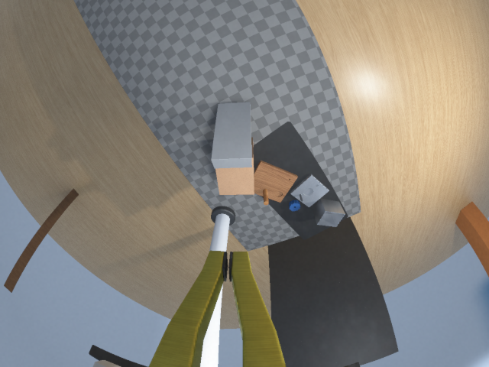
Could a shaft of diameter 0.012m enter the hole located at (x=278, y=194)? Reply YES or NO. YES
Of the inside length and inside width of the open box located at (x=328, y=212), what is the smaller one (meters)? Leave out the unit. 0.062
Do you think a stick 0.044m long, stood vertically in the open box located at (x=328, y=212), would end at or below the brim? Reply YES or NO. YES
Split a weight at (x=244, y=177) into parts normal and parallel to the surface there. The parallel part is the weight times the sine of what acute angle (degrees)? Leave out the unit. 0
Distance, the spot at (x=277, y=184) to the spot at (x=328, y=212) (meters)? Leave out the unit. 0.250
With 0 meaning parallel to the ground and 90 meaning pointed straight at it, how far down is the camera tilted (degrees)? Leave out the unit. 55
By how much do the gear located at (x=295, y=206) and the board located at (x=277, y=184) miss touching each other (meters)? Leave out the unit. 0.034
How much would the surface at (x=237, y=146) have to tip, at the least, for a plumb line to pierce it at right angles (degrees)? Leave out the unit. 60
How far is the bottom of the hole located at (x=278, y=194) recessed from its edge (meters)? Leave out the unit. 0.005
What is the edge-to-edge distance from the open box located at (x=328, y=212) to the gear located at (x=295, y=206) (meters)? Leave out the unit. 0.065
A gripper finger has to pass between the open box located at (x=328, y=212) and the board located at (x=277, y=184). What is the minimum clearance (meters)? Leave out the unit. 0.128
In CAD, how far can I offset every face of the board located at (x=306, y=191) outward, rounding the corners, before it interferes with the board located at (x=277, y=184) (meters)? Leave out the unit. 0.013
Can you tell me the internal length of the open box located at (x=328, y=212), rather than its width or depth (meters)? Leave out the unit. 0.080
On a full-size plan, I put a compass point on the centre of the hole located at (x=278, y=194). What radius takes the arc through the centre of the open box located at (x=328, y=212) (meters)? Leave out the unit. 0.200
